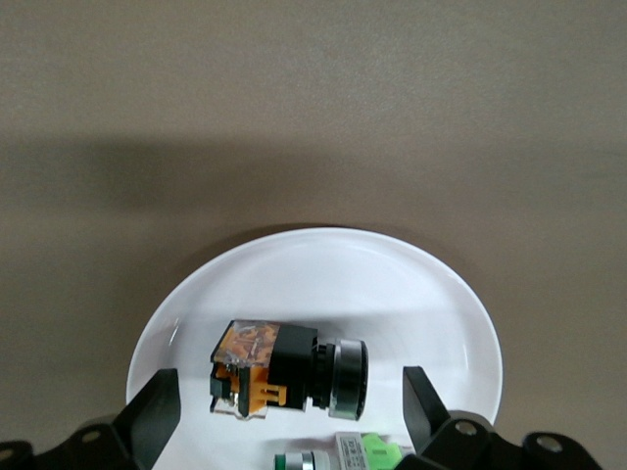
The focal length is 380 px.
Quick one: depth of the black-and-orange switch at pixel (284,368)? Estimated at 15.6 centimetres.
Could you estimate how far the point at (233,139) is from the camera? The camera is 16.6 centimetres from the point at (233,139).
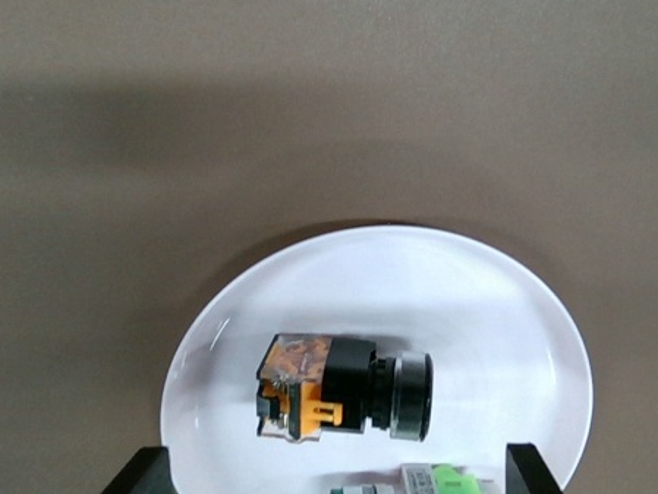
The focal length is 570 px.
Quick one: depth of the point at (620,477)? Estimated at 27.5 centimetres.
Could you estimate how far the orange switch at pixel (343,389) is from the camera? The camera is 21.0 centimetres from the orange switch at pixel (343,389).
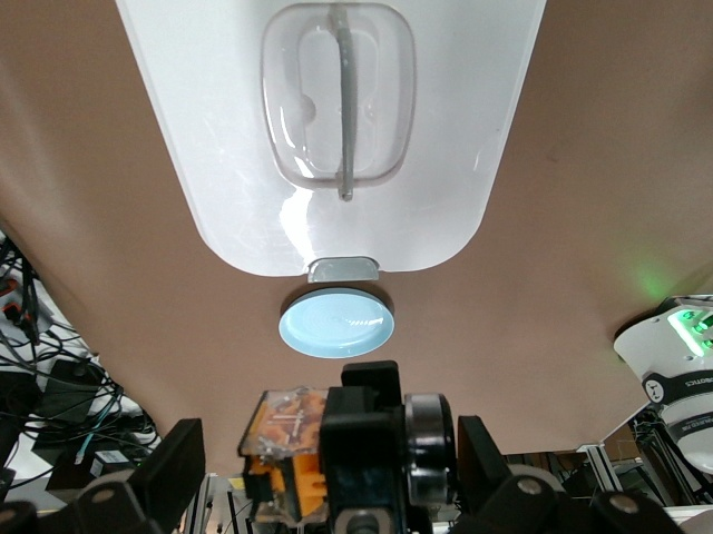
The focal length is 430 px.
Quick one: depth of the blue plate at pixel (335,322)? Estimated at 70.7 centimetres.
Could you estimate how far the point at (215,465) is from the camera? The camera is 119.8 centimetres from the point at (215,465).
